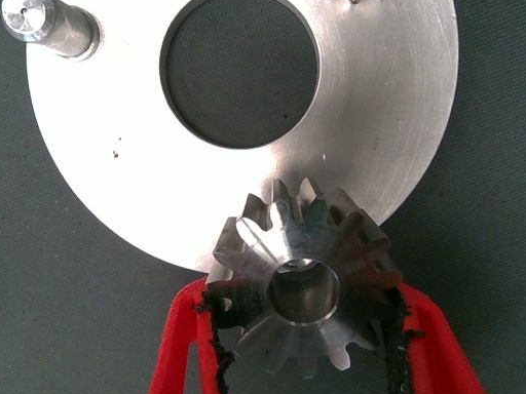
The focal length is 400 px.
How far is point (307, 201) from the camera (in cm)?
8.8
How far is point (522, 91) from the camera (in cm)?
13.2
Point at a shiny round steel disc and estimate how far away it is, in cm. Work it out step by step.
Location: (160, 185)
Opposite edges: (35, 108), (450, 108)
Apparent size = 450 - 35 = 415 px
Physical size ≈ 13.5 cm
Distance = focal length × physical size / apparent size = 400 × 13.5 / 415 = 13.0 cm
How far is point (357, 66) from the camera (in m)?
0.127
